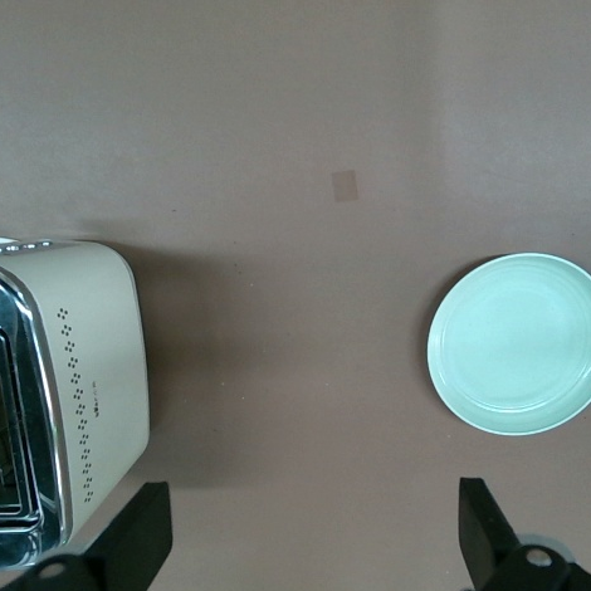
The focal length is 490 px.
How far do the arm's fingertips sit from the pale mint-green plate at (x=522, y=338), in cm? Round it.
Roughly 41 cm
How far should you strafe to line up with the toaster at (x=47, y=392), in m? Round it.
Left 0.21 m
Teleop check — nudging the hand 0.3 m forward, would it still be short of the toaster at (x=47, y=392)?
No
